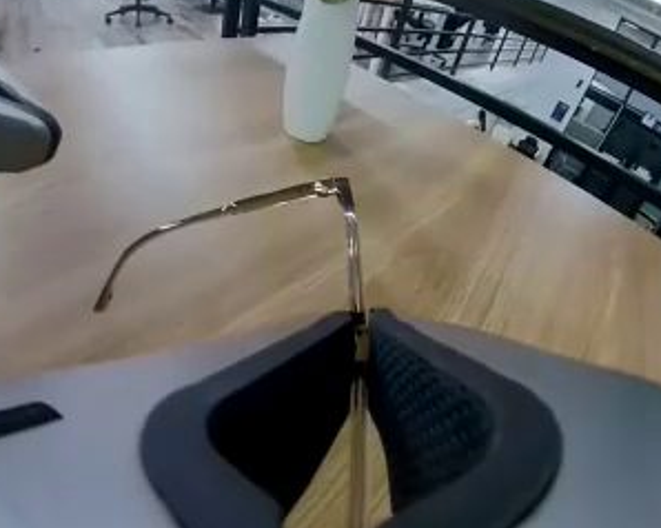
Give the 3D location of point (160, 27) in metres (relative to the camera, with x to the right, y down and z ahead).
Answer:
(-1.730, -2.113, 2.507)

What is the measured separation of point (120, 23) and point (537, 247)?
148.86 inches

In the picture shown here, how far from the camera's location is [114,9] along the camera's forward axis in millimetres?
2404

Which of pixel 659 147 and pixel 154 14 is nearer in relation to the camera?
pixel 154 14

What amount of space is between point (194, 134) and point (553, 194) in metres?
0.52

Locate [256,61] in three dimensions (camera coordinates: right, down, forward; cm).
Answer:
(-15.3, -37.5, 55.2)

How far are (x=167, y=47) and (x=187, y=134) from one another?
0.32 m

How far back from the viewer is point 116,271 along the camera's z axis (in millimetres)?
243

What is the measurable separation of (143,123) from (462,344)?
42.0 cm

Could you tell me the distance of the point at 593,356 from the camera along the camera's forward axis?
0.888 ft

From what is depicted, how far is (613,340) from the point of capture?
0.28 meters

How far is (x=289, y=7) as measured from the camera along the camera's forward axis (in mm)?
825

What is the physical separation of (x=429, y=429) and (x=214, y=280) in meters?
0.21

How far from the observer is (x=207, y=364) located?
0.277ft

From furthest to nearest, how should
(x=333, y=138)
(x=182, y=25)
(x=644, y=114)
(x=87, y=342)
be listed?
(x=644, y=114), (x=182, y=25), (x=333, y=138), (x=87, y=342)

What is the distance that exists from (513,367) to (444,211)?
1.025 feet

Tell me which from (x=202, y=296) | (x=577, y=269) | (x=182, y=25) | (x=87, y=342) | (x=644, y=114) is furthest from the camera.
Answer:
(x=644, y=114)

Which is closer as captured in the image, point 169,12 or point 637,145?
point 169,12

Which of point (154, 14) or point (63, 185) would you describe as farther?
point (154, 14)

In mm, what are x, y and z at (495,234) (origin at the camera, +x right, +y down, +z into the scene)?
(187, -26, 360)

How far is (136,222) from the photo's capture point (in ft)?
0.90

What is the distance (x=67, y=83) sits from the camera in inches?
14.82

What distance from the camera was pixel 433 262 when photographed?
315 mm
